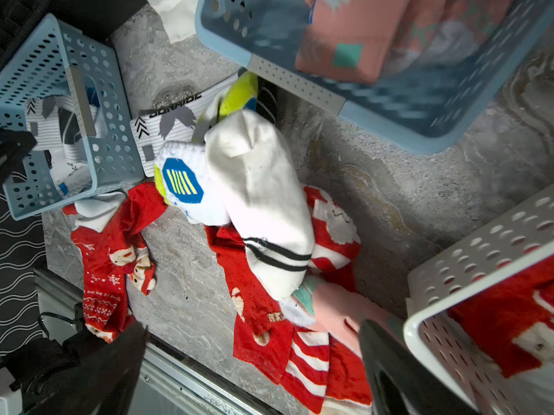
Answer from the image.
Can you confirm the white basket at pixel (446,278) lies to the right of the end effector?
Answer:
yes
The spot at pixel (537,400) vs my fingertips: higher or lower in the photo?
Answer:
lower
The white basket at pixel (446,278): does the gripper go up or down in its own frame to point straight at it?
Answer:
down
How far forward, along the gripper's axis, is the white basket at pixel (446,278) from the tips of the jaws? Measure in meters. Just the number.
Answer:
0.068
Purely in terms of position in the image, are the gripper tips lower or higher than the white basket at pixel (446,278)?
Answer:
lower
